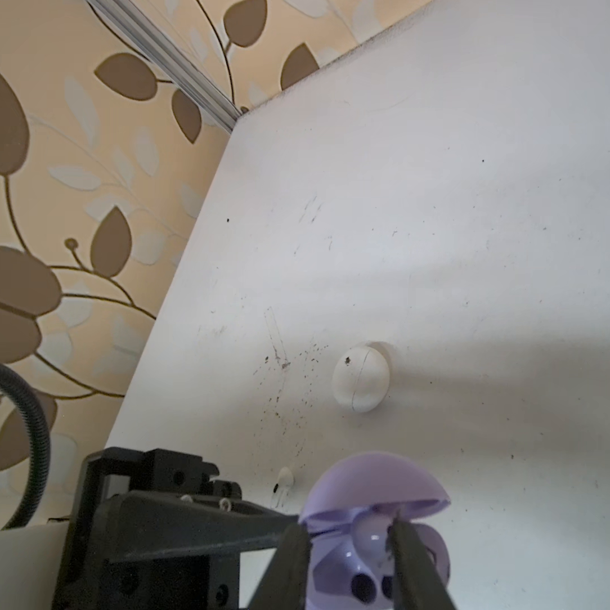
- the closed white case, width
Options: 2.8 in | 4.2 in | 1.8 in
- 1.8 in
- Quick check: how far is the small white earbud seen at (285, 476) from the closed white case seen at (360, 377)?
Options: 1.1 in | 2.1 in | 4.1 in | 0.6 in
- 4.1 in
